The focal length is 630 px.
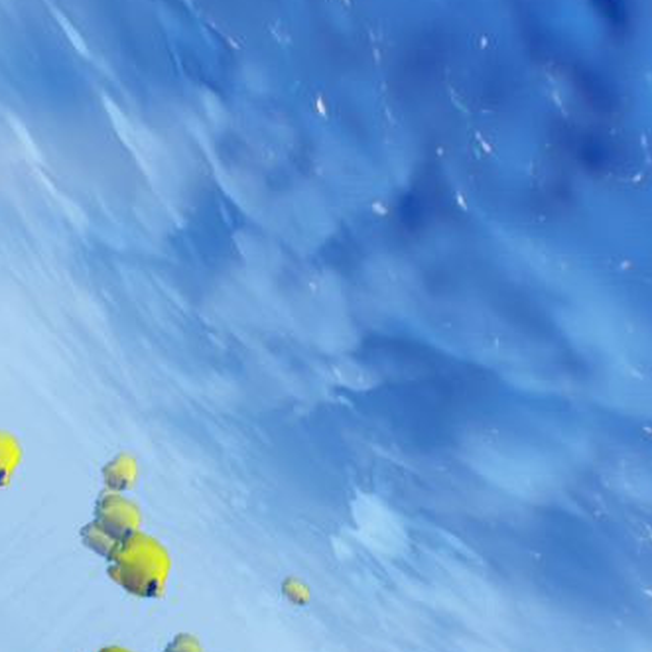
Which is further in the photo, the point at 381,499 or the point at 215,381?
the point at 215,381

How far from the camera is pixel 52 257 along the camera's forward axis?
2285cm

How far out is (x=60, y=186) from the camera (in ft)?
60.0

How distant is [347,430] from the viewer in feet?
50.5

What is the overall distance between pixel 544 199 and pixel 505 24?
199cm

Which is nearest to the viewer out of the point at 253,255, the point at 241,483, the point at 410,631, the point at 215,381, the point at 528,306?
the point at 528,306

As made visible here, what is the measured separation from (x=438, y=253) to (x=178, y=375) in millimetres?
13655

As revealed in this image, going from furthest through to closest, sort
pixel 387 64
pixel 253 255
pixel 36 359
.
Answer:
pixel 36 359, pixel 253 255, pixel 387 64

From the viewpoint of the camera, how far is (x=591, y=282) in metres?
8.45

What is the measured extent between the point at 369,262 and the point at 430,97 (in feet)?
10.5

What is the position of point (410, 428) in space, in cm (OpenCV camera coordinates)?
(177, 224, 1338)

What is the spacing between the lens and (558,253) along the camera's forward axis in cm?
853

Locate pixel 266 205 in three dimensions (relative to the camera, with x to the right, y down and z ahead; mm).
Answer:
(-1143, -2130, 12152)

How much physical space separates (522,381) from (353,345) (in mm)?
3748

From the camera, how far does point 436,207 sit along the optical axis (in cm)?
946

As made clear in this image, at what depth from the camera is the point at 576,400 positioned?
9.77 metres

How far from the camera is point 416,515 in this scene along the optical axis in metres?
15.6

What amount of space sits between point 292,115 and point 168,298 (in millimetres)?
8918

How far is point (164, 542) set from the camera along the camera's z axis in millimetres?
50914

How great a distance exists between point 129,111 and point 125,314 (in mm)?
9231

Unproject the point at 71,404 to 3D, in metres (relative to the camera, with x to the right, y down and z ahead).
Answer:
(-16.44, 5.17, 39.20)

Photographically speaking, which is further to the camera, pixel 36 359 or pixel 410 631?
pixel 36 359
